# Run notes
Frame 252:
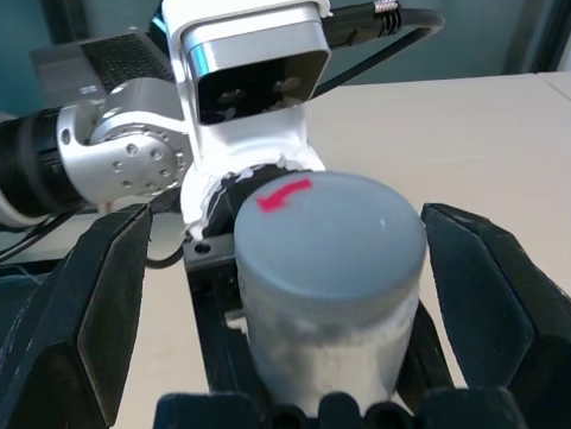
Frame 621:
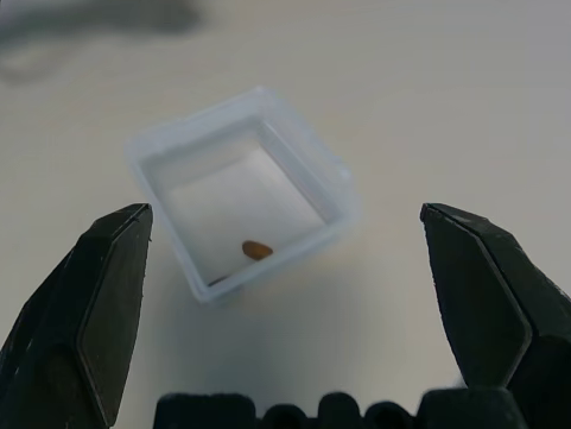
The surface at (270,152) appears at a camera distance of 327 millimetres.
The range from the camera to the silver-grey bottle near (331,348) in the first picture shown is 114 millimetres.
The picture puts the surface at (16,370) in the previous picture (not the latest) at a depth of 71 millimetres.
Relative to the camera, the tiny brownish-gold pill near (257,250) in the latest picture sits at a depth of 275 millimetres.
